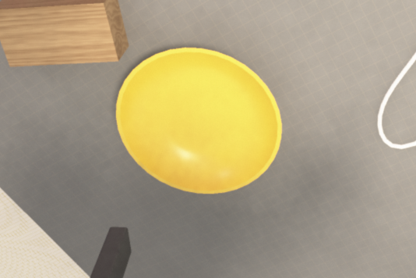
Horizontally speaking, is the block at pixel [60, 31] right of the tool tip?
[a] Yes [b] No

[b] No

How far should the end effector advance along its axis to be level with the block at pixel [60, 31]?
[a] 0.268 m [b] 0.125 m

[a] 0.268 m

